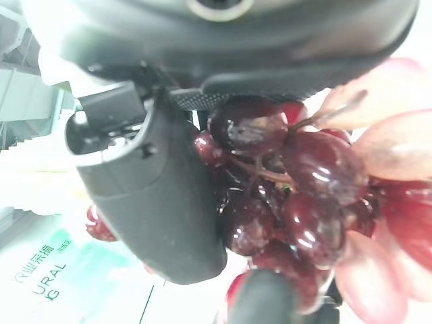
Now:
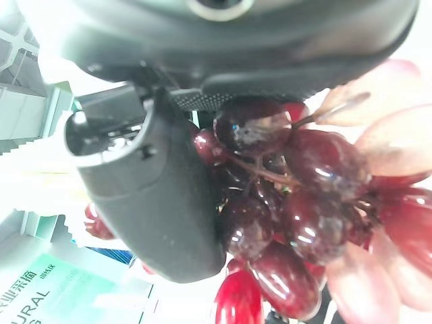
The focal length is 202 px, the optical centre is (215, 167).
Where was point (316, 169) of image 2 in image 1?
moved
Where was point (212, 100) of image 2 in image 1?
on the gripper
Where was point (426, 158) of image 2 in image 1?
moved
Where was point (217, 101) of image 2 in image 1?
on the gripper
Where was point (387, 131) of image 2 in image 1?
moved
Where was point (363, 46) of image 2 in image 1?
on the gripper
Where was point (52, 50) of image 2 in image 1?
on the gripper
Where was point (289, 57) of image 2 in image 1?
on the gripper
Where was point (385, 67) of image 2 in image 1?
on the gripper
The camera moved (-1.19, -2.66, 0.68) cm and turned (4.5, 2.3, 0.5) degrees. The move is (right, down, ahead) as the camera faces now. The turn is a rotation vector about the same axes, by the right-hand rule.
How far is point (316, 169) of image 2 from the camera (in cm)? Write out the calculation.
In image 1: it moved, so can't triangulate
Depth ≈ 6.8 cm
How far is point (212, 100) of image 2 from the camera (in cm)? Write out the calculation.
In image 1: it moves with the camera, so can't triangulate
Depth ≈ 7.0 cm
